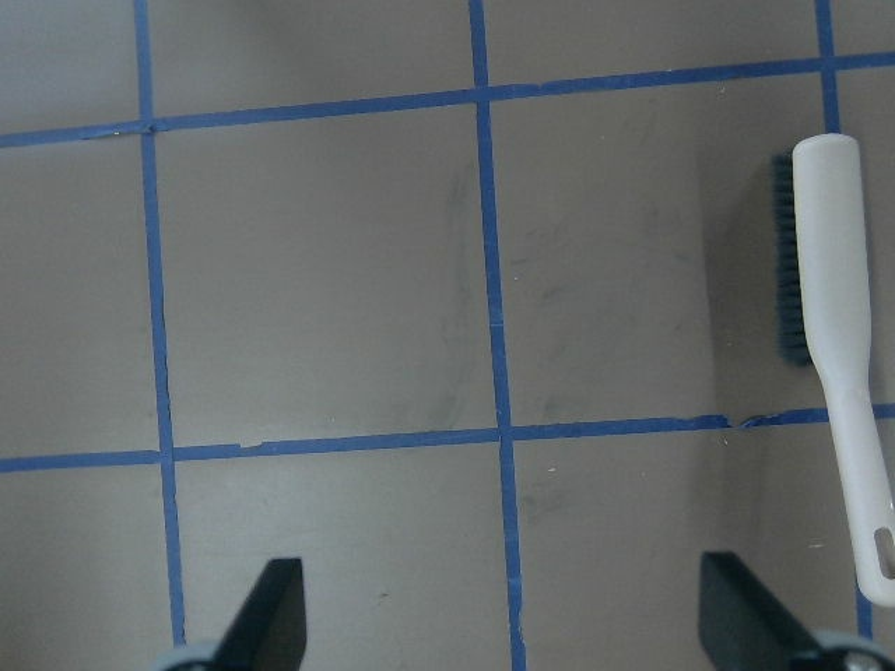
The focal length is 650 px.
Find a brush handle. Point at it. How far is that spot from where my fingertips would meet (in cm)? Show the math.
Where the fingertips would meet: at (499, 574), depth ≈ 16.0 cm
Brush handle: at (831, 238), depth ≈ 39.2 cm
Forward = object depth - fingertip depth = 39.2 - 16.0 = 23.2 cm
Right of the fingertips ≈ 21.7 cm
Down from the fingertips ≈ -11.7 cm
Distance = √(forward² + right² + down²) = √(23.2² + 21.7² + (-11.7)²) = 33.9 cm
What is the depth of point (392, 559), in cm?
46.2
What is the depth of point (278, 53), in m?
0.462
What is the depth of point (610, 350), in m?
0.452
